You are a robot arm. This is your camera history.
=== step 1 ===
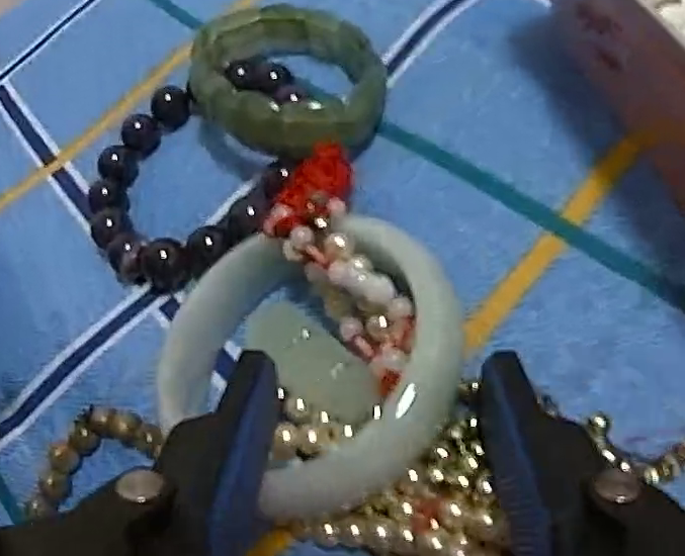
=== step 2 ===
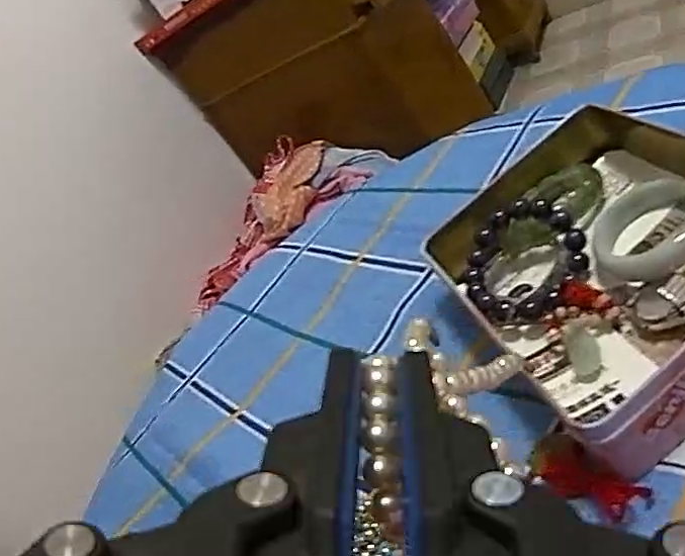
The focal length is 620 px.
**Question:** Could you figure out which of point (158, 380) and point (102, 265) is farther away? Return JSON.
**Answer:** {"result": "point (102, 265)"}

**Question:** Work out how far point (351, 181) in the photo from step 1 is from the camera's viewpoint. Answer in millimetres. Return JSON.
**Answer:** {"result_mm": 154}

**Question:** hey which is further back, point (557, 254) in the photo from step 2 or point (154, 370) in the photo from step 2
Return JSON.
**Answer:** {"result": "point (154, 370) in the photo from step 2"}

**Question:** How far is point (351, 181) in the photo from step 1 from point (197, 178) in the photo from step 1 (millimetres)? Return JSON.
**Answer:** {"result_mm": 59}

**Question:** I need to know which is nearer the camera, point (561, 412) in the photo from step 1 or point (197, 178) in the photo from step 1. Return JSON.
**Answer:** {"result": "point (561, 412) in the photo from step 1"}

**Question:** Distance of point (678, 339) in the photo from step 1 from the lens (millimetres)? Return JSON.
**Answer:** {"result_mm": 122}

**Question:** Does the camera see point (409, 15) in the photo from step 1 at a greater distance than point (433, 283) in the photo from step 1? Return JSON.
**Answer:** {"result": true}

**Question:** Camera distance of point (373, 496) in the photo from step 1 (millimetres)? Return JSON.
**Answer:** {"result_mm": 115}

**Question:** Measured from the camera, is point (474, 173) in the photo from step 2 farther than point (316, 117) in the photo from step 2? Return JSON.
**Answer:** {"result": false}

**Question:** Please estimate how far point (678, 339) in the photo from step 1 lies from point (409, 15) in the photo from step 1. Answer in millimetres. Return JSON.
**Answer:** {"result_mm": 135}

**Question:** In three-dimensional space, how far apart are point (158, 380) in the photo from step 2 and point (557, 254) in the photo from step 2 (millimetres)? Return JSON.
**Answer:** {"result_mm": 358}

